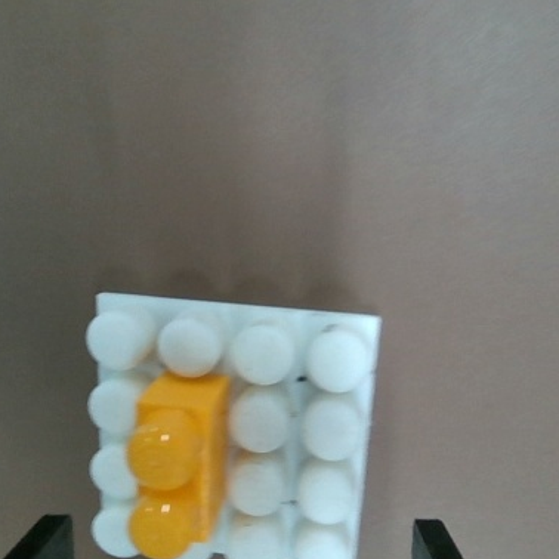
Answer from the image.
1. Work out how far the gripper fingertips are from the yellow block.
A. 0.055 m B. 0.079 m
A
